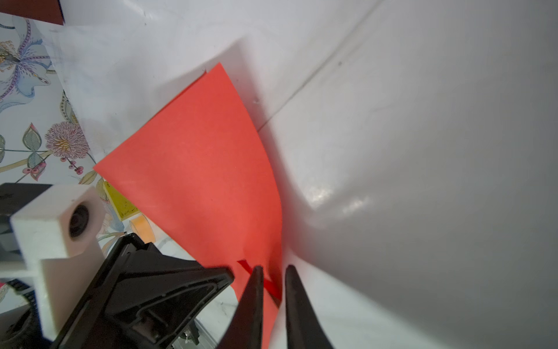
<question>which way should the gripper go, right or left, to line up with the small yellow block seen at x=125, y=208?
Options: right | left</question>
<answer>left</answer>
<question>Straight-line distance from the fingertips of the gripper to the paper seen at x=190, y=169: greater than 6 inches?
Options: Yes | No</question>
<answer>No</answer>
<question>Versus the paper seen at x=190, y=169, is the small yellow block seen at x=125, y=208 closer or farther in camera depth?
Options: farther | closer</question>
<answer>farther</answer>
